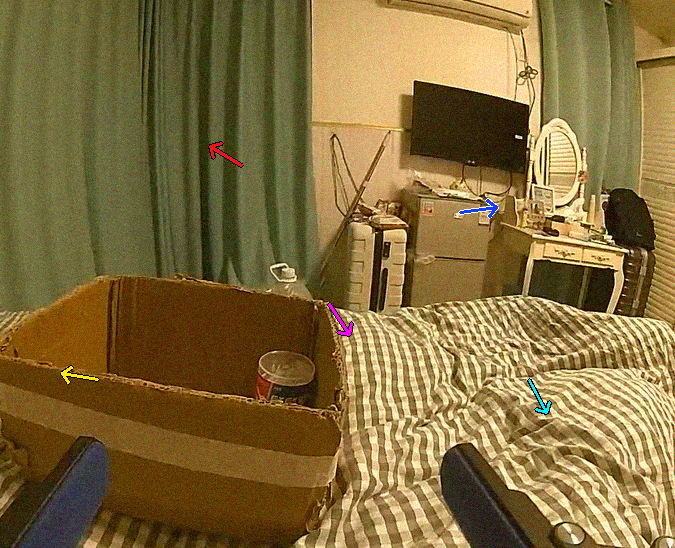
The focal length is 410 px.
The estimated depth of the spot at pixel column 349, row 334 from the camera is 0.63 meters.
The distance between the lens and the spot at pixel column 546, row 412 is 0.42 meters.
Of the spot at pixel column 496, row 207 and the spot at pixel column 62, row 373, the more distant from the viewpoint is the spot at pixel column 496, row 207.
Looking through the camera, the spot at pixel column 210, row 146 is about 2.23 meters away.
